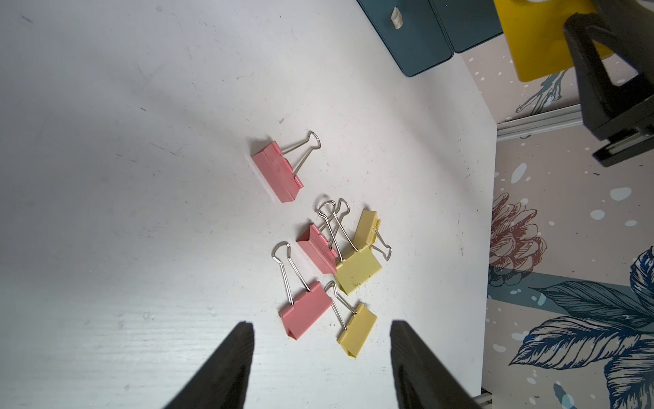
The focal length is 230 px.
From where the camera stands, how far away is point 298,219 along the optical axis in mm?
240

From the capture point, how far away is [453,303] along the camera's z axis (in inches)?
18.56

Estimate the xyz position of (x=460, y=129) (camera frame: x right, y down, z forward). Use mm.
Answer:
(320, -155, 534)

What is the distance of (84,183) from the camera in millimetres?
142

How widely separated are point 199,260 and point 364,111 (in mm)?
259

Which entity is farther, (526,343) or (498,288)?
(498,288)

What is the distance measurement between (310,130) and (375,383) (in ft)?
1.046

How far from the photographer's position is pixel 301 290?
0.239 metres

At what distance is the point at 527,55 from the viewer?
0.573ft

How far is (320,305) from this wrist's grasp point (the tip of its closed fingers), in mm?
151

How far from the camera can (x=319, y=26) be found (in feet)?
0.885

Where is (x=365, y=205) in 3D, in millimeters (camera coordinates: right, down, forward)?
(56, 7, 309)

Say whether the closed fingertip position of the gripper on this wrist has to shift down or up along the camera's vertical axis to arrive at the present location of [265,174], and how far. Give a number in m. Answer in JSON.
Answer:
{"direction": "up", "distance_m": 0.073}

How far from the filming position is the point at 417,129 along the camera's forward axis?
406mm

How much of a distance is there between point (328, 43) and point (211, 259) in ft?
0.854

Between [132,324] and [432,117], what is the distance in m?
0.502

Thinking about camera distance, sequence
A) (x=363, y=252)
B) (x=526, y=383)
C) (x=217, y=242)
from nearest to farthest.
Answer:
(x=217, y=242), (x=363, y=252), (x=526, y=383)

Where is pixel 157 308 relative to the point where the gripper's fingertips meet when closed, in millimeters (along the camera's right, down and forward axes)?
(-118, 22, 67)

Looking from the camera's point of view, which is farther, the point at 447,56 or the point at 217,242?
the point at 447,56

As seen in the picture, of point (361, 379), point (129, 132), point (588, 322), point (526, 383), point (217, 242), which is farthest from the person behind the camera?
point (526, 383)

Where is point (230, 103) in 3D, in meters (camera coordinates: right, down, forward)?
(-0.082, -0.079, 0.201)

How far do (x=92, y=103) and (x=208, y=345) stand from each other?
7.03 inches

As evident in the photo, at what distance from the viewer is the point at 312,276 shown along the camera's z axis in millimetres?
248

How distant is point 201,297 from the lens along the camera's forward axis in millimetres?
180

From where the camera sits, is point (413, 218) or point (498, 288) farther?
point (498, 288)

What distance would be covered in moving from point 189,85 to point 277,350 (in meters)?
0.231

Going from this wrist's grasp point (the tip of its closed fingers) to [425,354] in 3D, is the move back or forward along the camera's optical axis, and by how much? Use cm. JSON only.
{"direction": "back", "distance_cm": 2.2}
